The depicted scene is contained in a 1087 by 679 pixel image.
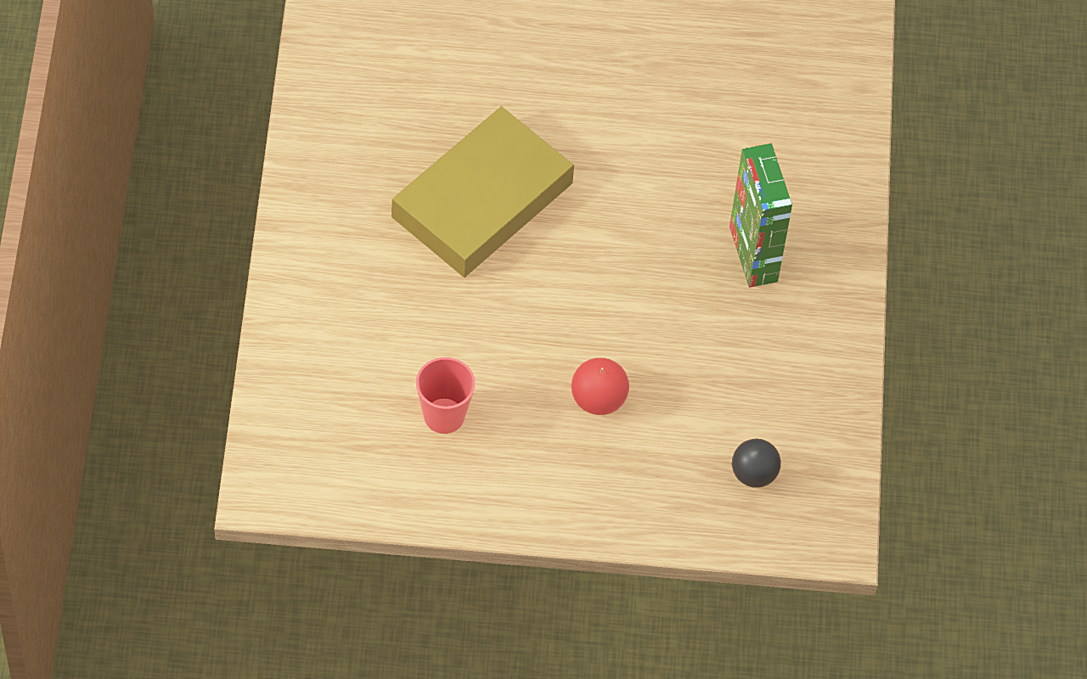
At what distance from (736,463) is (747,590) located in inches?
27.99

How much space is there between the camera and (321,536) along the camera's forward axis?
4.153 meters

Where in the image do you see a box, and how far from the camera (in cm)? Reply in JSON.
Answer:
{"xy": [482, 191], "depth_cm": 434.8}

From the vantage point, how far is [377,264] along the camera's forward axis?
4340 millimetres

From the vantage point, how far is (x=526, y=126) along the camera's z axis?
439.8 centimetres

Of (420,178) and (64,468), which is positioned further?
(64,468)

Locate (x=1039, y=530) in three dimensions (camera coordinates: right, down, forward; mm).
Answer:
(670, 258, 4924)

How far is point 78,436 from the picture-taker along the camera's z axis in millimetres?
4826

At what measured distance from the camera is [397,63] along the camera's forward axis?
4.488 metres

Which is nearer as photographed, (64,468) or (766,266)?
(766,266)

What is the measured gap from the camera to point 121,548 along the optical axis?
485.1cm

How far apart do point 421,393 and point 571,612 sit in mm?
725

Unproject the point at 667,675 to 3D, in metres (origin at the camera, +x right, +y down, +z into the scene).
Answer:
(0.163, 0.442, 4.791)

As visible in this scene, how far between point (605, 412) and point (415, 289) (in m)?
0.286

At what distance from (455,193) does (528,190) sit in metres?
0.087

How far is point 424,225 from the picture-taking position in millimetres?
4321

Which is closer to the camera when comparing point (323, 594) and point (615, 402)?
point (615, 402)

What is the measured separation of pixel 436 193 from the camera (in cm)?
434.4
